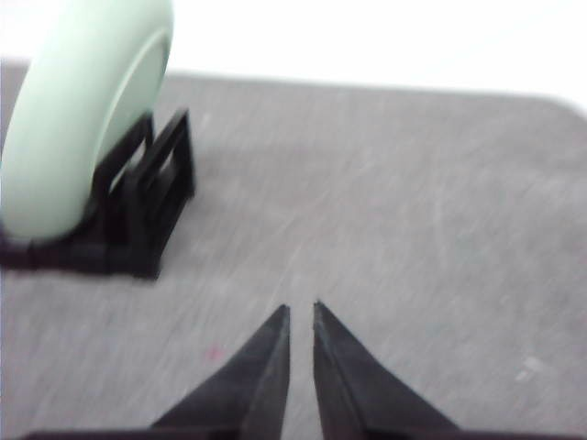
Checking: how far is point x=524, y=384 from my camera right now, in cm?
24.0 cm
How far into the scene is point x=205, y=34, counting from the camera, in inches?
25.4 in
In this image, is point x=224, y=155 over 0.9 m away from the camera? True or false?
False
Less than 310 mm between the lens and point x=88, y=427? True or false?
True
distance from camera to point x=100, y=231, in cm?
27.3 cm
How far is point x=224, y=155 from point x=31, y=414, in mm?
301 mm
